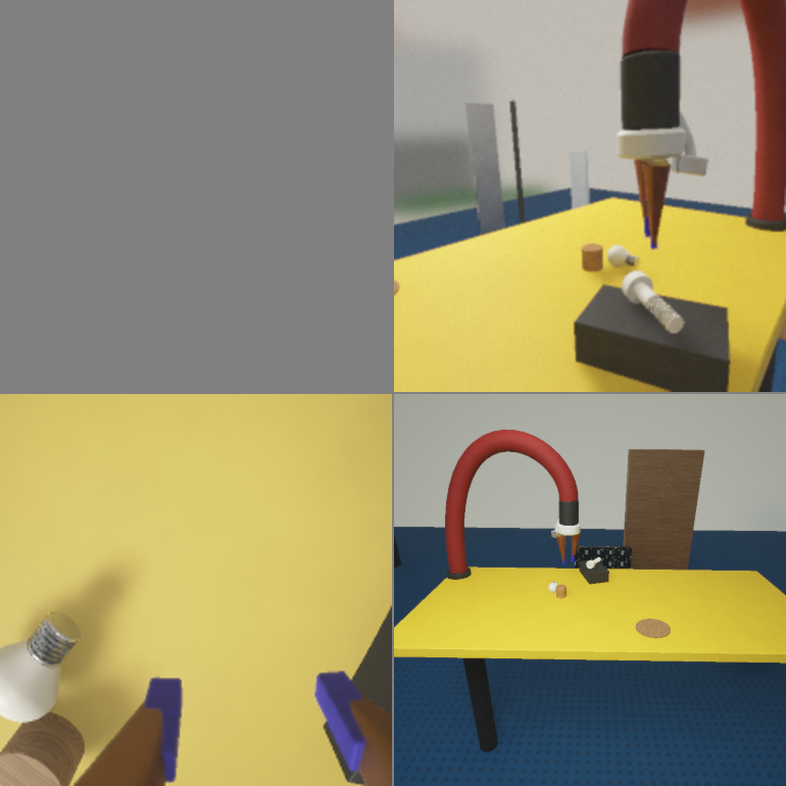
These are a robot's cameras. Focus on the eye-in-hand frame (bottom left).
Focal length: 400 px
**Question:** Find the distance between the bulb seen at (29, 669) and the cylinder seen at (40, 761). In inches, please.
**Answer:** 1.6

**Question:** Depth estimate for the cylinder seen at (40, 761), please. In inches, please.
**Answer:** 6.0

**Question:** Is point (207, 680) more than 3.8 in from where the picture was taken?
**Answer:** yes

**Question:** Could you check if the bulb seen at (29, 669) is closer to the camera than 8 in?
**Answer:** yes

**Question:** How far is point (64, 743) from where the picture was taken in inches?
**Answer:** 6.8

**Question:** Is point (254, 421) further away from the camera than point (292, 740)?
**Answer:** no

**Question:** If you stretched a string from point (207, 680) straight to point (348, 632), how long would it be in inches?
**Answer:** 2.6

